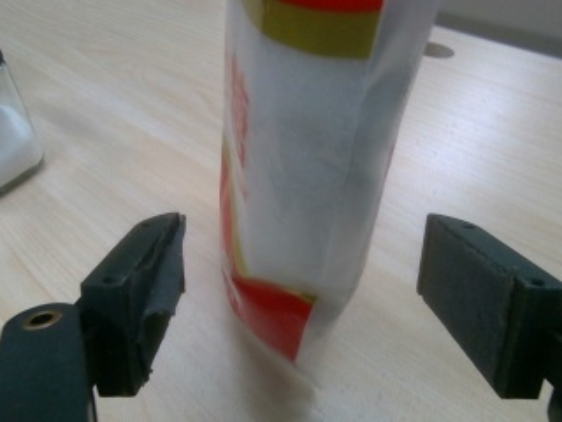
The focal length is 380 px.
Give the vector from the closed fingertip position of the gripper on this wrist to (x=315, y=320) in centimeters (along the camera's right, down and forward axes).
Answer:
(0.6, 2.9, 1.0)

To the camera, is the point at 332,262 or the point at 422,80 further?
the point at 422,80

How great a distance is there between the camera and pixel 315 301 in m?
0.115

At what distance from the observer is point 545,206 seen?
25.2 centimetres

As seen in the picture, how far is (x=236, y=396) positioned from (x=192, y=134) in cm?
18.9

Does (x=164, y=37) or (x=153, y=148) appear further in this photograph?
(x=164, y=37)

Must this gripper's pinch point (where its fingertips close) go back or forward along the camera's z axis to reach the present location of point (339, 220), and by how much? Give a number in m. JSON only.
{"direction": "back", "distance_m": 0.019}

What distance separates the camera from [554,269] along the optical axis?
0.214 m

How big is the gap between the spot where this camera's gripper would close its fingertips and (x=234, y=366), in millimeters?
79

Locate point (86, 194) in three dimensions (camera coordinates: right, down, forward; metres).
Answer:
(-0.117, -0.010, 0.226)

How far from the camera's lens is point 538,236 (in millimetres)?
231

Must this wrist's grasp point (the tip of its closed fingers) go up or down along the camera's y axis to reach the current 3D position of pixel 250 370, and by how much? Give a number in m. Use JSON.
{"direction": "down", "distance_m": 0.060}

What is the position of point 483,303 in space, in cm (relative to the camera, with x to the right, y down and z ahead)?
(4.1, 1.9, 7.9)

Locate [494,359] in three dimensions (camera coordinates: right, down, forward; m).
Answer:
(0.041, 0.029, 0.075)

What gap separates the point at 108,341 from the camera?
6.6 centimetres

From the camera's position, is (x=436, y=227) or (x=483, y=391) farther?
(x=483, y=391)

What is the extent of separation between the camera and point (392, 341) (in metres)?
0.174

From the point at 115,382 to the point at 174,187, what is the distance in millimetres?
178

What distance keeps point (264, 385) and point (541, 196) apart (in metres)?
0.223

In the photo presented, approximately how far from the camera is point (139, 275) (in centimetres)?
7.1

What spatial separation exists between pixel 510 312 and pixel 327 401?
0.337 feet

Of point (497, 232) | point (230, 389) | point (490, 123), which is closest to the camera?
point (230, 389)

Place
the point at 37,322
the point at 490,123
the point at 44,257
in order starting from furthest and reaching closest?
the point at 490,123 > the point at 44,257 > the point at 37,322

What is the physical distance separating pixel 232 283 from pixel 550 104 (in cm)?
36.7

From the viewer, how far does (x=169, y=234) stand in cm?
8.8

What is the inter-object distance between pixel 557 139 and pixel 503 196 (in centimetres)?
10.9

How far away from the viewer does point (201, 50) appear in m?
0.395
